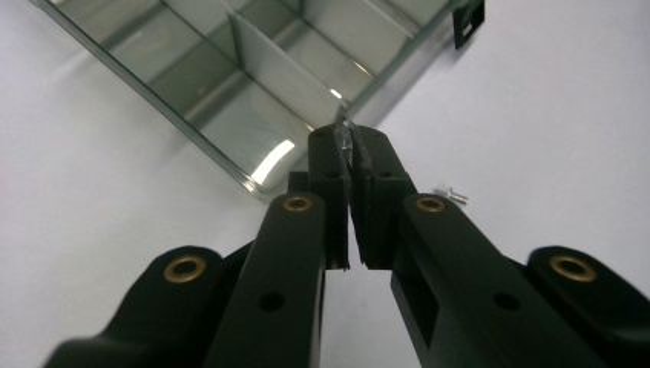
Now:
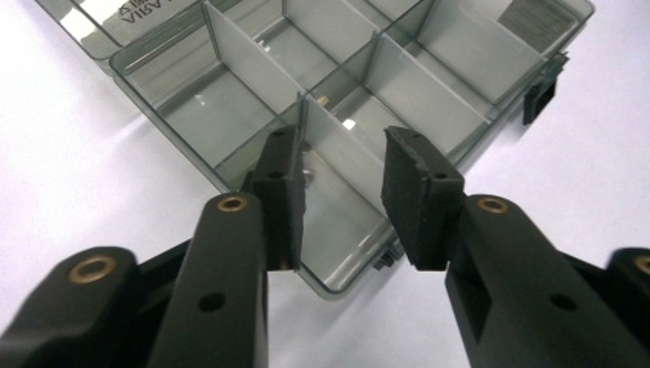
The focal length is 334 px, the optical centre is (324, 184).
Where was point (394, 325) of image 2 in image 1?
hidden
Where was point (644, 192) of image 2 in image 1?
[566, 109]
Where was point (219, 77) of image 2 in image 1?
[158, 14]
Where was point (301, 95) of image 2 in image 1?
[230, 15]
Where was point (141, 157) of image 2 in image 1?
[84, 93]
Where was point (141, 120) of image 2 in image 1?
[81, 57]
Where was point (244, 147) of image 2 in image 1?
[178, 66]
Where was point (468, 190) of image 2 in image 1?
[406, 113]
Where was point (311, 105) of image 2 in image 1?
[243, 25]
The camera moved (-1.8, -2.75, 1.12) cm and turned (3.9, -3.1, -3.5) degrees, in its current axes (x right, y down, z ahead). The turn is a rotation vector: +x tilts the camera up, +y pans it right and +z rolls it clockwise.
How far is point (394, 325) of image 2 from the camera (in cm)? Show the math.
In image 1: hidden, so can't triangulate
Depth by eye: about 15.1 cm
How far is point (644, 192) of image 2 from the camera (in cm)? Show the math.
In image 1: (566, 109)
Lens distortion: small
Corrected for the turn = (566, 109) rotated by (-3.9, 3.1, 3.5) degrees = (595, 146)
Parallax in x = 595 - 644 = -49 px
Pixels from centre = 595 - 324 = 271 px
Depth = (focal length * move right - pixels from centre * move ahead) / parallax = (334 * (-1.8) - 271 * 1.12) / (-49) = (-601.2 - 303.52) / (-49) = -904.72 / (-49) = 18.5 cm
